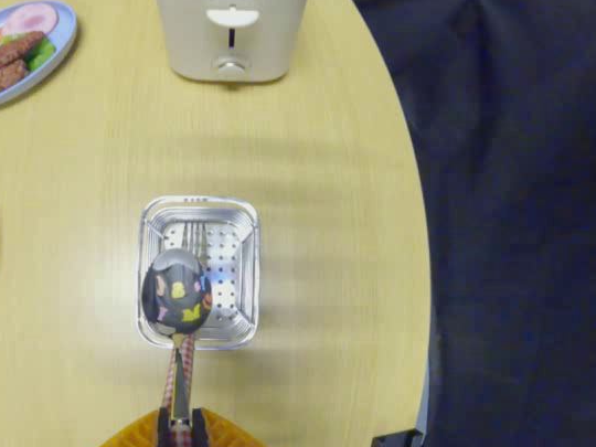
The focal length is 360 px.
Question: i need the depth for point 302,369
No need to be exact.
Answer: roughly 30 cm

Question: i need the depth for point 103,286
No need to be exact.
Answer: roughly 27 cm

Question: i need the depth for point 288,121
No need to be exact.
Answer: roughly 35 cm

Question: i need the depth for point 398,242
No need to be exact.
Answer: roughly 34 cm

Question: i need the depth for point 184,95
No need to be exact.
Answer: roughly 33 cm

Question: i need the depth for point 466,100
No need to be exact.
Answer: roughly 73 cm

